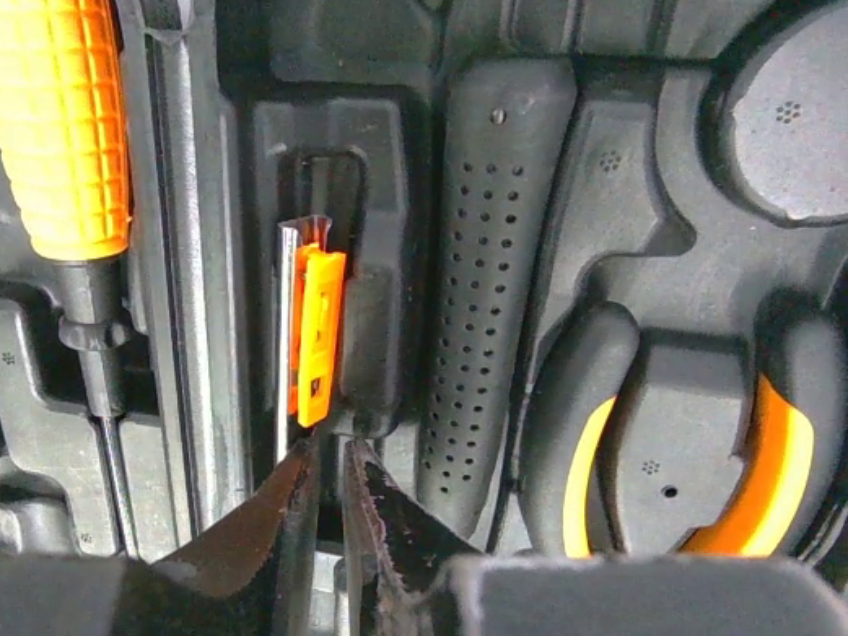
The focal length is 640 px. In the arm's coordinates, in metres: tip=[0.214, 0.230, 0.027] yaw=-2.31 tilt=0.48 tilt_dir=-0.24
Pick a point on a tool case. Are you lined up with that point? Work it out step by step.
Tool case: at (575, 176)
Spot straight below the gripper: (330, 450)
Error right in the image ≈ 0.045 m
Error up in the image ≈ 0.064 m
Image right, in the arm's axes = (cos(yaw), sin(yaw)) = (cos(-2.31), sin(-2.31)) = (-0.674, -0.739)
Image up, in the arm's axes = (-sin(yaw), cos(yaw)) = (0.739, -0.674)
Move = error right × image right + error up × image up = 0.045 × (-0.674, -0.739) + 0.064 × (0.739, -0.674) = (0.017, -0.076) m
New position = tip + move = (0.214, 0.230) + (0.017, -0.076) = (0.231, 0.154) m
Distance to move = √(0.017² + (-0.076)²) = 0.078 m
Lined up (within 0.02 m)? 0.078 ≥ 0.02, so no
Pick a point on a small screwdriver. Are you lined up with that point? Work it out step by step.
Small screwdriver: at (43, 26)
Spot straight below the gripper: (330, 450)
Error right in the image ≈ -0.048 m
Error up in the image ≈ 0.089 m
Image right, in the arm's axes = (cos(yaw), sin(yaw)) = (cos(-2.31), sin(-2.31)) = (-0.674, -0.739)
Image up, in the arm's axes = (-sin(yaw), cos(yaw)) = (0.739, -0.674)
Move = error right × image right + error up × image up = -0.048 × (-0.674, -0.739) + 0.089 × (0.739, -0.674) = (0.098, -0.025) m
New position = tip + move = (0.214, 0.230) + (0.098, -0.025) = (0.312, 0.205) m
Distance to move = √(0.098² + (-0.025)²) = 0.101 m
Lined up (within 0.02 m)? 0.101 ≥ 0.02, so no
